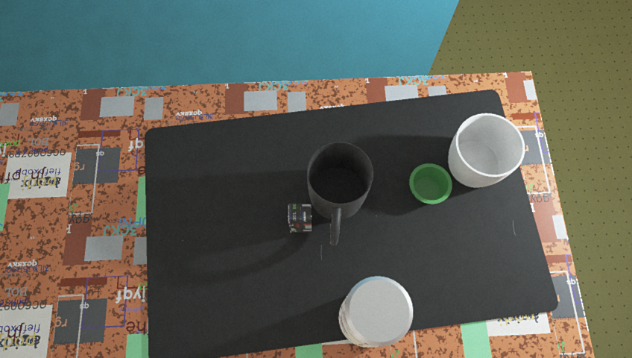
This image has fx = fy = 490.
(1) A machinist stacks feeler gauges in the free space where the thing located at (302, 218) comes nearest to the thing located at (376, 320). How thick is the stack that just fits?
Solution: 0.090 m
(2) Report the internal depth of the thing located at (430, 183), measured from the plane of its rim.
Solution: 0.020 m
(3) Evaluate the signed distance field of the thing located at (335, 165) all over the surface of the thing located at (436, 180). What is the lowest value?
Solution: 0.054 m
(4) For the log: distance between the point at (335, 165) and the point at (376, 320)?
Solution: 0.231 m
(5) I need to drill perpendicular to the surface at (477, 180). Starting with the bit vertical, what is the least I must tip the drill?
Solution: 86°
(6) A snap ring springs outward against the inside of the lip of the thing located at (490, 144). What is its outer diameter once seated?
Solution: 0.078 m
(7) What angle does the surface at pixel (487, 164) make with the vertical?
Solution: 90°
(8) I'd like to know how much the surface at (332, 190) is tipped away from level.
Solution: 0°
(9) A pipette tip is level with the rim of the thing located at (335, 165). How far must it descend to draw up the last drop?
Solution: 0.076 m
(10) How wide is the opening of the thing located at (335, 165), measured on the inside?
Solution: 0.074 m
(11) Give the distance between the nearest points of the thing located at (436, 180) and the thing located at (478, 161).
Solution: 0.008 m
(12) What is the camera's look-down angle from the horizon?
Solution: 71°
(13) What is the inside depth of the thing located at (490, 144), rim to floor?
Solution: 0.063 m
